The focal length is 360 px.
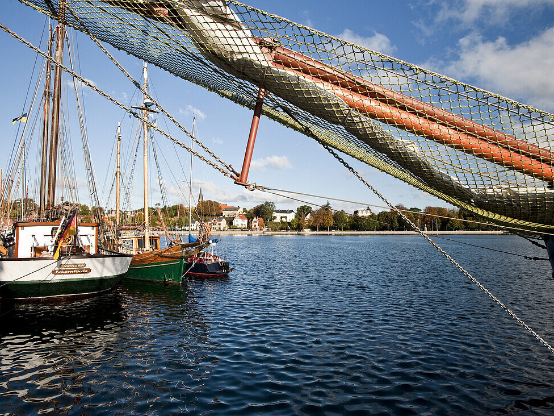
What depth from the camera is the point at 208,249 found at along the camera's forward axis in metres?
59.4

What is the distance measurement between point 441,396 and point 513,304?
1261 centimetres

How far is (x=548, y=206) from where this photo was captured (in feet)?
16.1

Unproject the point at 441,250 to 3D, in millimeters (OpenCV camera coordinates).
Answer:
(2561, 669, 5643)

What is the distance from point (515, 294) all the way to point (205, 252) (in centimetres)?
2037

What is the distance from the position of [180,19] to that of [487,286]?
24.9m

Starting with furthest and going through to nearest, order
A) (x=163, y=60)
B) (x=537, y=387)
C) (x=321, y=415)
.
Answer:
(x=537, y=387) > (x=321, y=415) > (x=163, y=60)

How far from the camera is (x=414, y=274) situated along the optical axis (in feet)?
93.5

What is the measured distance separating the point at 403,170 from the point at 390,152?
4.39 feet

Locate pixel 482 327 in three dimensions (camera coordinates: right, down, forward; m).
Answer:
(7.39, 4.29, 13.07)

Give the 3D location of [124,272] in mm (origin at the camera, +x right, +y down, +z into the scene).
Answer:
(-8246, 3483, 19088)

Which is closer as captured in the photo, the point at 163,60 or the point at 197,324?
the point at 163,60

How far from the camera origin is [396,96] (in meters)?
4.19

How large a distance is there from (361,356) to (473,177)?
6.86 m

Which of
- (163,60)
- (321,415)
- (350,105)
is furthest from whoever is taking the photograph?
(321,415)

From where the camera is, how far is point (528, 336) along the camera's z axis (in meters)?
12.0

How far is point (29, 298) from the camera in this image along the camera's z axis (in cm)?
1571

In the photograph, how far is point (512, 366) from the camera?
366 inches

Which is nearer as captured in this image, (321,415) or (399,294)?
(321,415)

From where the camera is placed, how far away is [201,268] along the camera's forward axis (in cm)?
2549

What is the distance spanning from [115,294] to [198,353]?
425 inches

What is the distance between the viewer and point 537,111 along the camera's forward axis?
4089mm

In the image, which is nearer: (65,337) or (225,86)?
(225,86)
